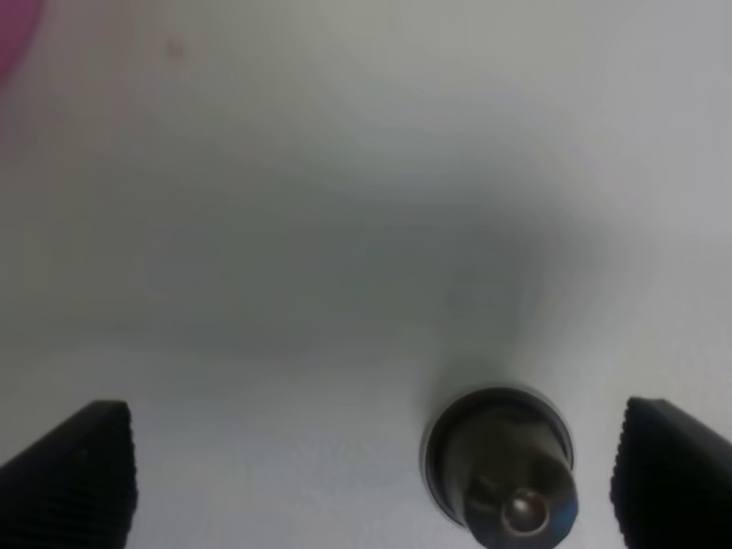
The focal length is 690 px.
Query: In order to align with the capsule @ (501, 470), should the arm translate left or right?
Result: For the capsule @ (501, 470), it's right.
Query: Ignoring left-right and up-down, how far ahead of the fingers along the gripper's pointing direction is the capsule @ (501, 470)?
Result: The capsule @ (501, 470): 0.5in.
